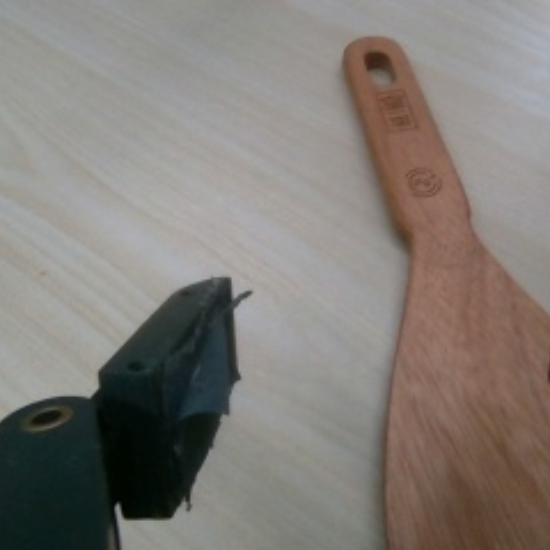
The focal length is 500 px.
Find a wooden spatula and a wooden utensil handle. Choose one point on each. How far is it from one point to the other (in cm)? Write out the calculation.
Wooden spatula: at (505, 480), depth: about 11.8 cm
Wooden utensil handle: at (411, 156), depth: about 16.3 cm
Gap in the image plane: about 8.9 cm
Depth gap = 16.3 - 11.8 = 4.5 cm
Straight-line distance = sqrt(gap in the image plane^2 + depth gap^2) = sqrt(8.9^2 + 4.5^2) = 10.0 cm
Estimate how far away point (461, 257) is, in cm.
14.6
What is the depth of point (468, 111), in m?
0.19
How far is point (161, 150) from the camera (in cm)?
17.7
